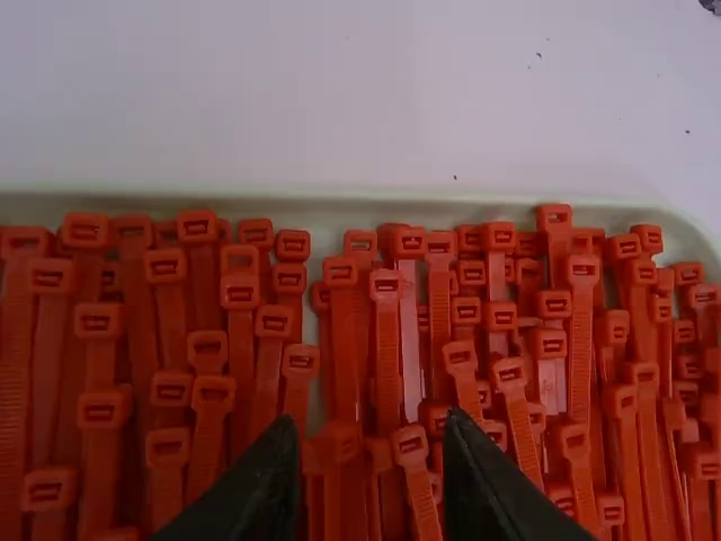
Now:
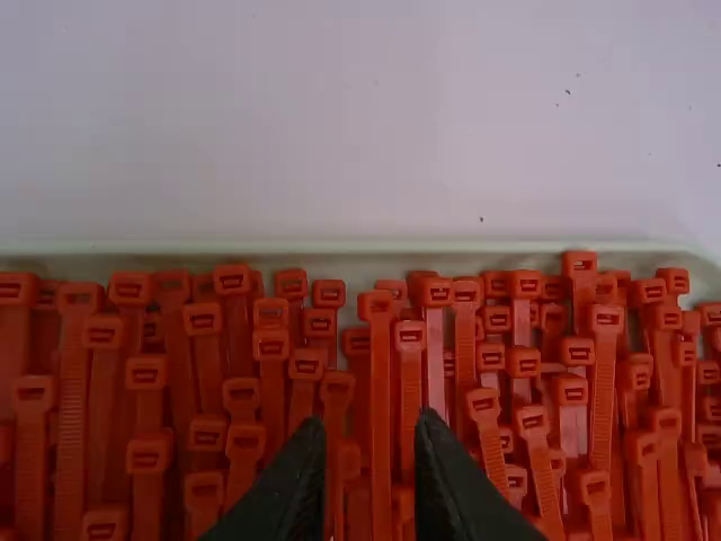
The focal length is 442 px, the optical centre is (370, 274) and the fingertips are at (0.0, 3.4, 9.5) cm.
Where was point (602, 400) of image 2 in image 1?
[580, 353]
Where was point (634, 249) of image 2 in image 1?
[609, 204]
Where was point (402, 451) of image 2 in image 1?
[379, 404]
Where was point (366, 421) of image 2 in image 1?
[338, 376]
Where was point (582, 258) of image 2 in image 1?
[557, 211]
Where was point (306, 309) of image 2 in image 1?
[274, 263]
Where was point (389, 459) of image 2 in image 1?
[361, 408]
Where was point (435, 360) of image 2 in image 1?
[408, 313]
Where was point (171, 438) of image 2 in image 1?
[130, 393]
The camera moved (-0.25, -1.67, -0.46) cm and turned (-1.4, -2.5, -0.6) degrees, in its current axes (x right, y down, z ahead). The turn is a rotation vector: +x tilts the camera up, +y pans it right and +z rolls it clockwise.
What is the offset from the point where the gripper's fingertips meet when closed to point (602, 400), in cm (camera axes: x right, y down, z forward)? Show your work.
Match in image 1: (580, 353)
Lens distortion: small
Corrected for the turn = (580, 353) rotated by (1.4, 2.5, 0.6) degrees = (602, 346)
Shift in y = 346 - 400 = -54 px
Pixels from centre = 346 - 274 = 72 px
Depth = (focal length · move down - pixels from centre · move ahead) / shift = (442 · (-1.67) - 72 · (-0.46)) / (-54) = (-738.14 - (-33.12)) / (-54) = -705.02 / (-54) = 13.1 cm
Right of the camera = (x - centre x) · depth / focal length = (602 - 370) · 13.1 / 442 = 6.9 cm
Down from the camera = (y - centre y) · depth / focal length = (400 - 274) · 13.1 / 442 = 3.7 cm
From the fingertips = (right, down, depth) - fingertips = (6.9, 3.7, 13.1) - (0.0, 3.4, 9.5) = (6.9, 0.3, 3.6) cm
Would closing now pinch that exact spot? no
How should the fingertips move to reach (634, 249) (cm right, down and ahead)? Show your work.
Match in image 1: (609, 204)
Lens distortion: small
Corrected for the turn = (609, 204) rotated by (1.4, 2.5, 0.6) degrees = (636, 194)
Shift in y = 194 - 249 = -55 px
Pixels from centre = 194 - 274 = -80 px
Depth = (focal length · move down - pixels from centre · move ahead) / shift = (442 · (-1.67) - (-80) · (-0.46)) / (-55) = (-738.14 - 36.8) / (-55) = -774.94 / (-55) = 14.1 cm
Right of the camera = (x - centre x) · depth / focal length = (634 - 370) · 14.1 / 442 = 8.4 cm
Down from the camera = (y - centre y) · depth / focal length = (249 - 274) · 14.1 / 442 = -0.8 cm
From the fingertips = (right, down, depth) - fingertips = (8.4, -0.8, 14.1) - (0.0, 3.4, 9.5) = (8.4, -4.2, 4.6) cm
Would closing now pinch that exact spot? no
